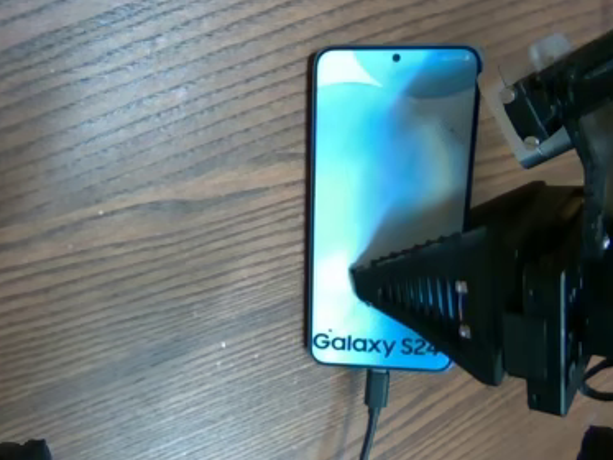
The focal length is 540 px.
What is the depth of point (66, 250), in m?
0.23
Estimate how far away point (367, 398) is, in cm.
30.1
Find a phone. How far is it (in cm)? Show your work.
Pixel: (395, 92)
Endpoints: (312, 204), (468, 209)
Size in the image = √((468 - 312)² + (209 - 204)²) = 156 px
Real size ≈ 7.3 cm
Distance = focal length · real size / size in the image = 540 · 7.3 / 156 = 25.3 cm
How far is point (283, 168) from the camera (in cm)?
25.8
